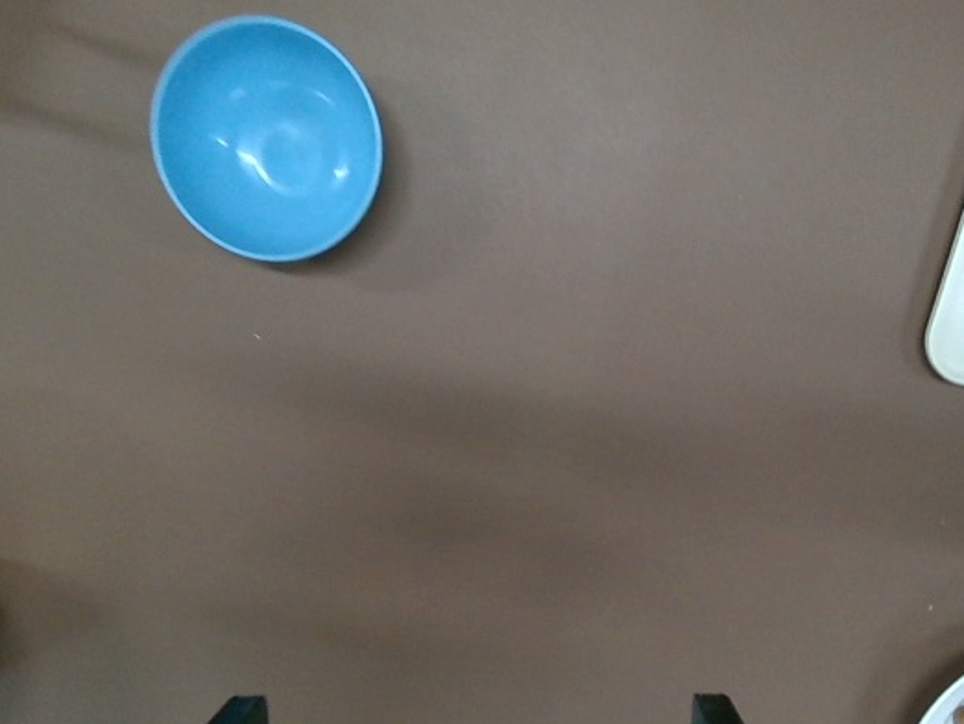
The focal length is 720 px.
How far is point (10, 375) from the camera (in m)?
0.503
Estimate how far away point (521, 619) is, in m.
0.556
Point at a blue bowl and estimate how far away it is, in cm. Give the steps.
Pixel: (266, 135)
Edges: (152, 139), (381, 139)
Apparent span = 381 - 152 = 229 px
Real span ≈ 13.4 cm
Depth = focal length · real span / apparent span = 720 · 13.4 / 229 = 42.1 cm
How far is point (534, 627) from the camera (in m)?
0.558
